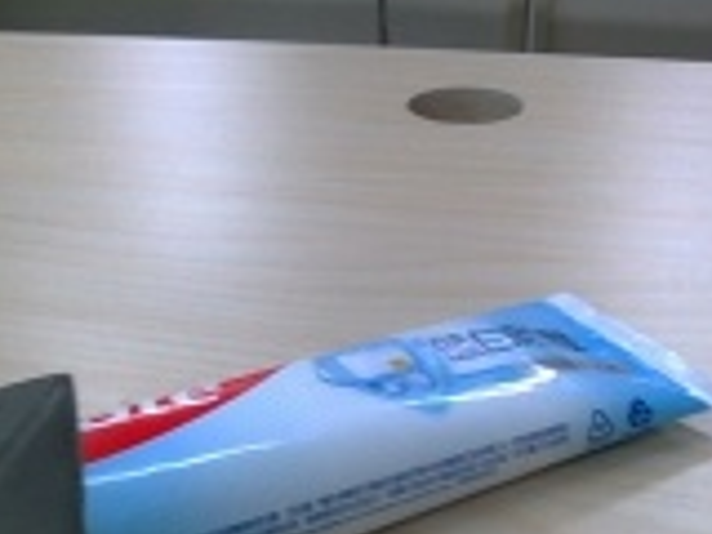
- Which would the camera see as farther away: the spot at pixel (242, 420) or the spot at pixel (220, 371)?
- The spot at pixel (220, 371).
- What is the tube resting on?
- The tube is resting on a light wood-grain tabletop.
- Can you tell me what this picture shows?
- A blue, white and red squeeze tube lies on a pale wood-grain table with a round hole in it, and a dark object pokes in at the lower left.
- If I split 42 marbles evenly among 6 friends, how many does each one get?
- Each friend gets 7 marbles.
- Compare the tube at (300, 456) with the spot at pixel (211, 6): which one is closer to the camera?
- The tube at (300, 456).
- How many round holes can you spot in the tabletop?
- There is one round hole in the tabletop.
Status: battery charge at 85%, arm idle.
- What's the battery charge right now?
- 85%
